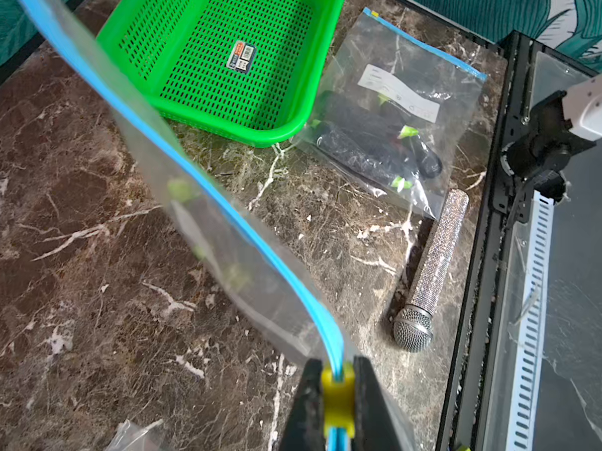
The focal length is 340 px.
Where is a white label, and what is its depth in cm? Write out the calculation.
Position in the image: (378, 79)
Endpoints: (364, 73), (437, 113)
Size in pixels = sqrt((437 - 364)**2 + (113 - 73)**2) = 83 px
True size ~ 13.7 cm
Distance = focal length * true size / size in pixels = 340 * 13.7 / 83 = 56.1 cm
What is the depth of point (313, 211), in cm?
49.1
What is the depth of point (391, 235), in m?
0.506
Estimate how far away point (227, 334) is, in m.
0.413
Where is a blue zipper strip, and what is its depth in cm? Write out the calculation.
Position in the image: (448, 56)
Endpoints: (363, 10), (486, 78)
Size in pixels = sqrt((486 - 363)**2 + (78 - 10)**2) = 141 px
True size ~ 26.6 cm
Distance = focal length * true size / size in pixels = 340 * 26.6 / 141 = 64.1 cm
